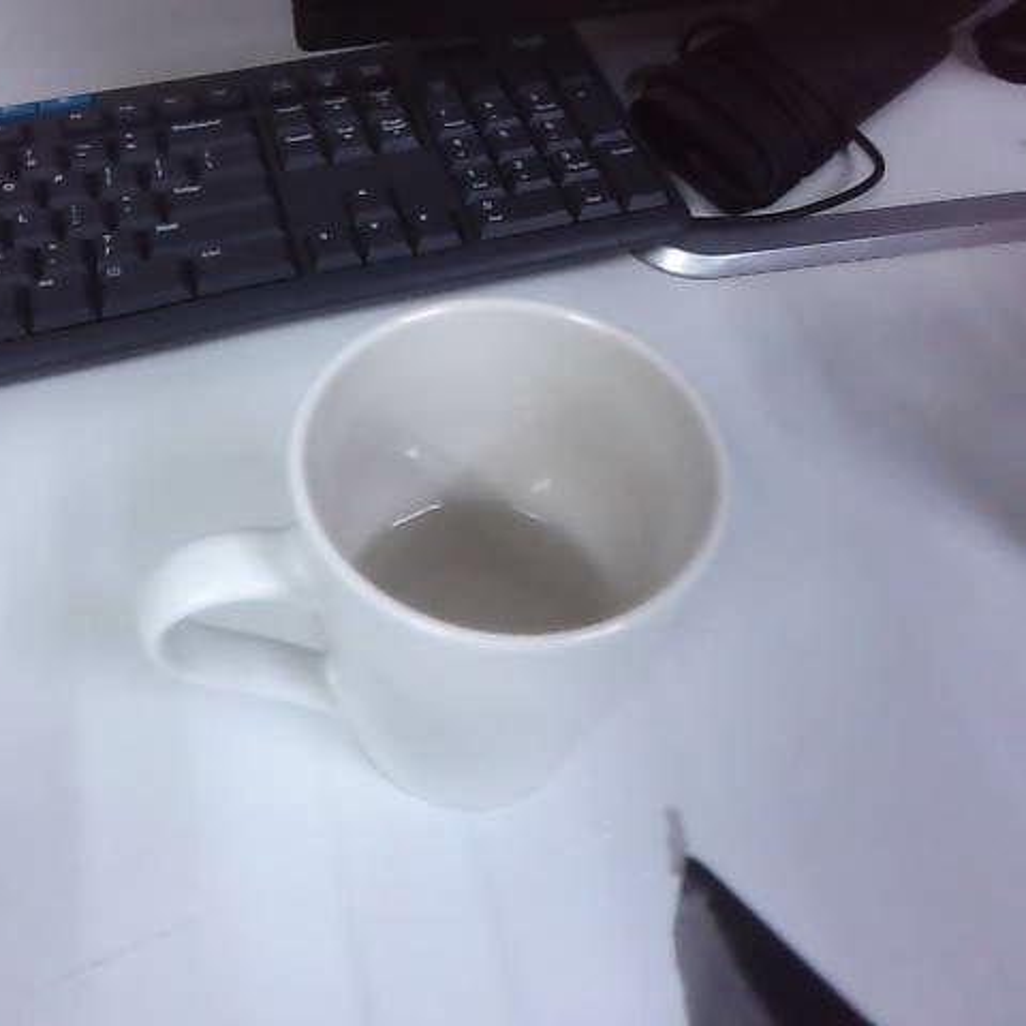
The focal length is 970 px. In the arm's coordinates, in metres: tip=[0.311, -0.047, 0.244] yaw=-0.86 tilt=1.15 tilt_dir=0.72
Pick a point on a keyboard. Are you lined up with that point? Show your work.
Keyboard: at (122, 174)
Going straight down, the gripper lands: below the picture
Gap right in the picture ≈ -0.101 m
Gap up in the picture ≈ 0.304 m
Picture right, in the arm's axes = (cos(yaw), sin(yaw)) = (cos(-0.86), sin(-0.86)) = (0.652, -0.758)
Picture up, in the arm's axes = (-sin(yaw), cos(yaw)) = (0.758, 0.652)
Move = gap right × picture right + gap up × picture up = -0.101 × (0.652, -0.758) + 0.304 × (0.758, 0.652) = (0.165, 0.275) m
Goal = tip + move = (0.311, -0.047) + (0.165, 0.275) = (0.476, 0.228) m
Length of the move = √(0.165² + 0.275²) = 0.321 m
Lined up (within 0.02 m)? 0.321 ≥ 0.02, so no
